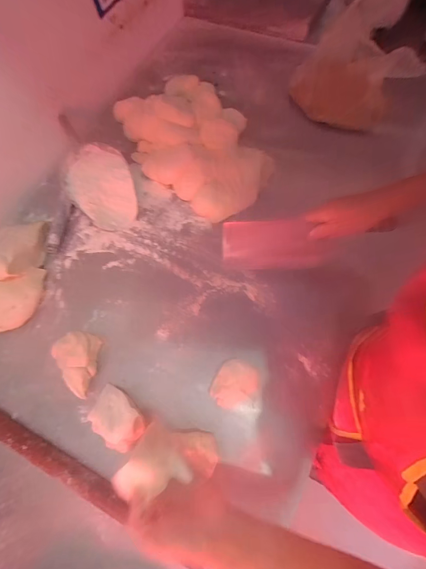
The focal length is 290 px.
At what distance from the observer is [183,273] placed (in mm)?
589

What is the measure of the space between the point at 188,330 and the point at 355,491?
37.0cm

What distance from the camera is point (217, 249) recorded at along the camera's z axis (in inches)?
23.53

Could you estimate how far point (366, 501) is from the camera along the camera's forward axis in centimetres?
42.8

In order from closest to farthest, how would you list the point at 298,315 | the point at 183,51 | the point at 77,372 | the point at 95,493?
the point at 95,493, the point at 77,372, the point at 298,315, the point at 183,51

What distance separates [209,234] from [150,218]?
0.475 feet

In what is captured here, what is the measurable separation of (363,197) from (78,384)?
555 millimetres

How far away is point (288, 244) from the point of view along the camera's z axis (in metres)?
0.491

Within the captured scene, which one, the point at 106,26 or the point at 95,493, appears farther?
the point at 106,26

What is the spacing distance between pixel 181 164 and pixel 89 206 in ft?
0.727

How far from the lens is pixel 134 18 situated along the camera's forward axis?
2.550 ft

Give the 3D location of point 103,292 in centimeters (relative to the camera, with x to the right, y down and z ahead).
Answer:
(-22.3, 1.6, 58.3)

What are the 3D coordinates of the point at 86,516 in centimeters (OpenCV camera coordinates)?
(-19.5, 35.7, 44.5)

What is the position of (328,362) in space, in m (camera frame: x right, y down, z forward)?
(0.206, 0.139, 0.508)

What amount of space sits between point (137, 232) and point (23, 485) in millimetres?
489

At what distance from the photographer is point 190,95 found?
70.5 cm

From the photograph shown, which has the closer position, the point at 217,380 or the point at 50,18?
the point at 217,380

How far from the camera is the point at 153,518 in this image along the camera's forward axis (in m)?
0.301

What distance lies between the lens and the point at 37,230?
1.972ft

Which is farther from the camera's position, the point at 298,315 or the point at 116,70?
the point at 116,70

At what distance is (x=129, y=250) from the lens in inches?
24.13

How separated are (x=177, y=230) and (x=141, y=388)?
32.8 centimetres

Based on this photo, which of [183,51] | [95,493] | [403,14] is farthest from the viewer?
[403,14]
